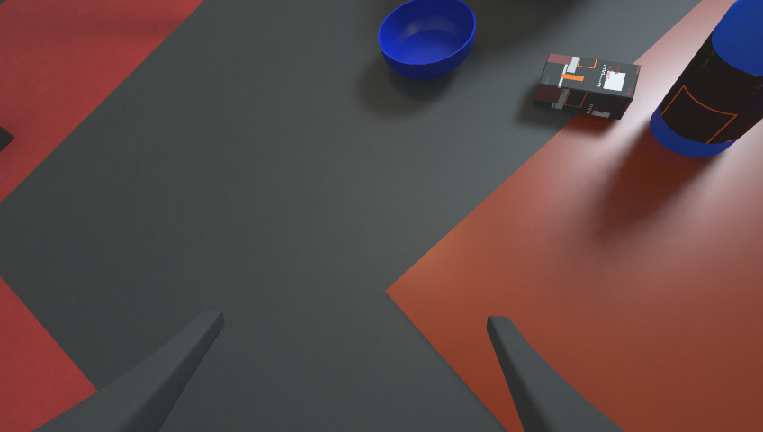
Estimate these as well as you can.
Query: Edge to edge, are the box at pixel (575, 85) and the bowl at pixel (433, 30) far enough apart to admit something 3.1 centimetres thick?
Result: Yes
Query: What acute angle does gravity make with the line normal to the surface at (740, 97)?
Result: 90°
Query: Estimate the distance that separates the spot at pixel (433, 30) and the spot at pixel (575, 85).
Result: 14.1 centimetres
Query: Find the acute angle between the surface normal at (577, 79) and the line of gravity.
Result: 0°
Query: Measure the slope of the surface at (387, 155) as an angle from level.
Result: 0°
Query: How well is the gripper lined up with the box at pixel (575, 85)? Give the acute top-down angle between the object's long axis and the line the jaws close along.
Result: 23°
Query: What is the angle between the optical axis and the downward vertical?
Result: 27°
